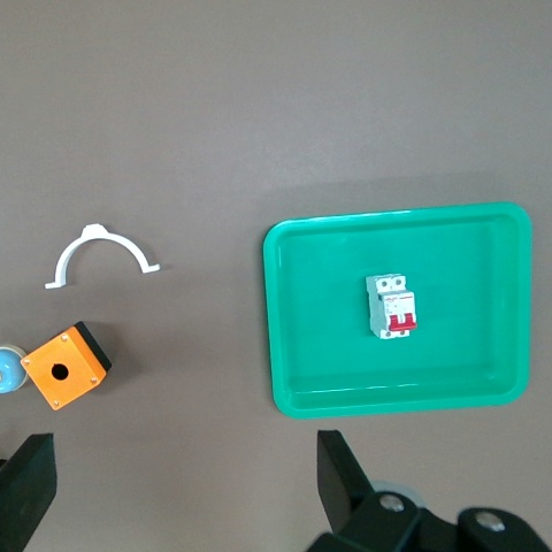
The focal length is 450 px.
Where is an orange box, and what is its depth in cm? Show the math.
Location: (70, 365)
Edges: (36, 387), (99, 346)
Apparent size = sqrt((99 - 36)^2 + (387 - 346)^2) = 75 px
True size: about 9.1 cm
Depth = focal length * true size / apparent size = 450 * 9.1 / 75 = 54.6 cm
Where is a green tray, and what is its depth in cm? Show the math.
Location: (464, 255)
Edges: (268, 320), (529, 301)
Apparent size = sqrt((529 - 268)^2 + (320 - 301)^2) = 262 px
True size: about 32.6 cm
Depth = focal length * true size / apparent size = 450 * 32.6 / 262 = 56.0 cm
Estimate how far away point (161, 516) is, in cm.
64.7
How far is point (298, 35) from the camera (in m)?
0.542
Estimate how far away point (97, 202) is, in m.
0.580
